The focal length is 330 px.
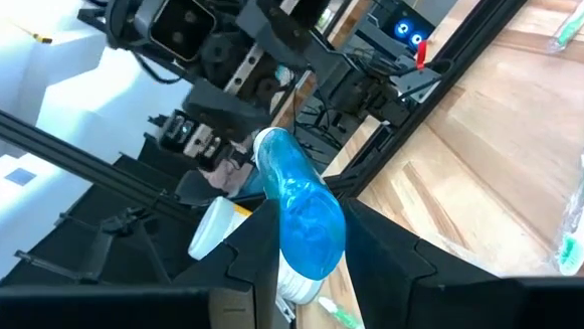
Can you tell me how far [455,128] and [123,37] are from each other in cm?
40.8

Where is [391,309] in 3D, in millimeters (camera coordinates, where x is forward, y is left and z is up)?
(73, -22, -32)

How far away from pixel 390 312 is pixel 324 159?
1.694m

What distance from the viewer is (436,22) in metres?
2.298

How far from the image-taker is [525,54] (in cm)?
39.8

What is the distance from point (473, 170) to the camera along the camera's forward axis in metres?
0.381

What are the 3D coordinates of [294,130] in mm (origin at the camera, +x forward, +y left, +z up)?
(1607, -8, 167)

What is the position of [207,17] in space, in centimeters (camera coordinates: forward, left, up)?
(25.1, 6.6, 11.4)

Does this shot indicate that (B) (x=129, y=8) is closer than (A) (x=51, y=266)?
Yes

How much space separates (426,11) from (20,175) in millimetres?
4290

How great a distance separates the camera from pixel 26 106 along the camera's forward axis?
351.8 cm

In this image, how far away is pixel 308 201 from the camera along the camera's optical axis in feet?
0.329

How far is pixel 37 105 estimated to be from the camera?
11.739 ft

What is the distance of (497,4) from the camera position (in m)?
0.465

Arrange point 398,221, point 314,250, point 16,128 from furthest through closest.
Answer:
point 16,128 > point 398,221 > point 314,250

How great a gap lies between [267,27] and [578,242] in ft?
0.903

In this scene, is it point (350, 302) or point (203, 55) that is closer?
point (203, 55)

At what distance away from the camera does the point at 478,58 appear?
471 millimetres

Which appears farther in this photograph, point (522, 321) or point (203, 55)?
point (203, 55)

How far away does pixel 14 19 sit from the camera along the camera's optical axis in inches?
116.17

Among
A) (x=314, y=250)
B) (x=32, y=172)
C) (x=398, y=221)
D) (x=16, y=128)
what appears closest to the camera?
(x=314, y=250)

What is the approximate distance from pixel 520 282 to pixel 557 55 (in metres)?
0.431

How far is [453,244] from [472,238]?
23 mm
